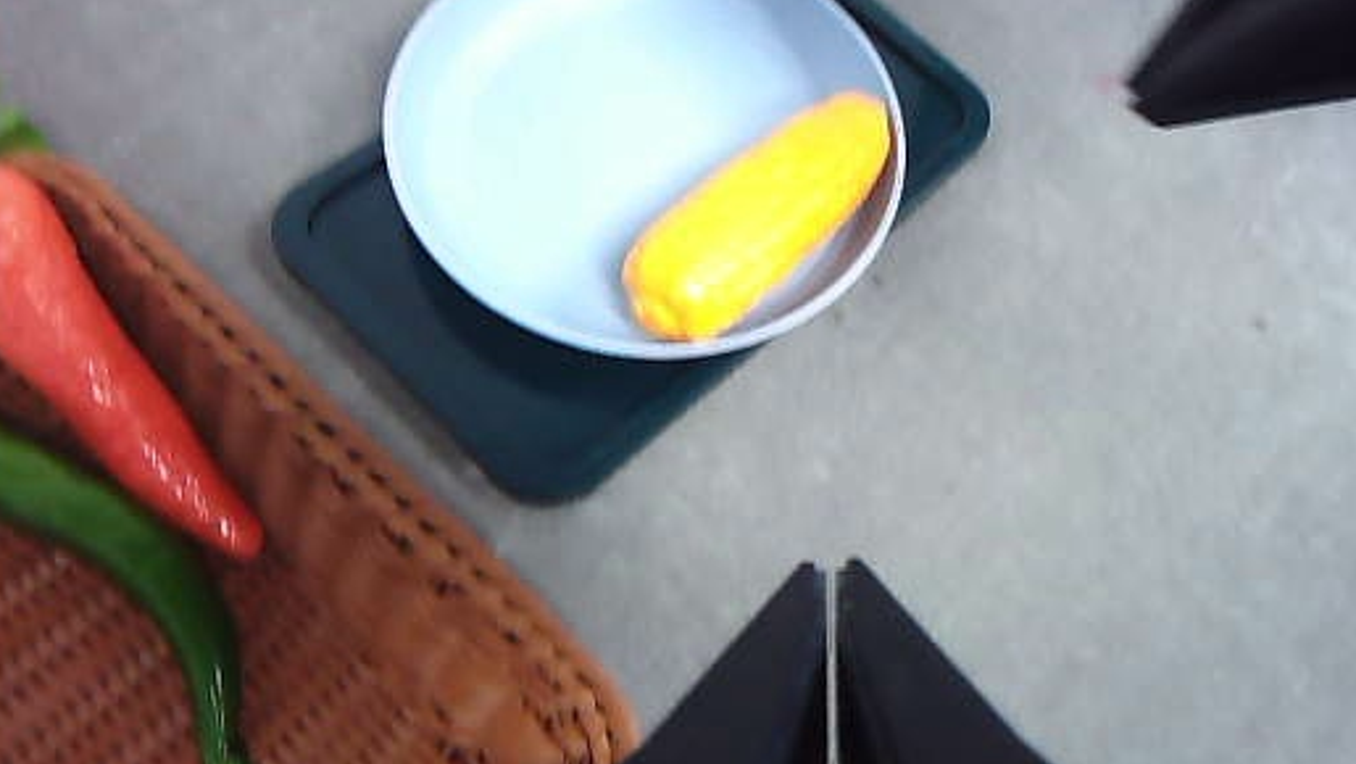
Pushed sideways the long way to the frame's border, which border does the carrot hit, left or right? Right
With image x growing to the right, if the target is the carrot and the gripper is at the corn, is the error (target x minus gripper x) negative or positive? Negative
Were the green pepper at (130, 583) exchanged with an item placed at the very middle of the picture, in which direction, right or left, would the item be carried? Left
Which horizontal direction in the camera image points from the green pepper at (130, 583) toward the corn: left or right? Right
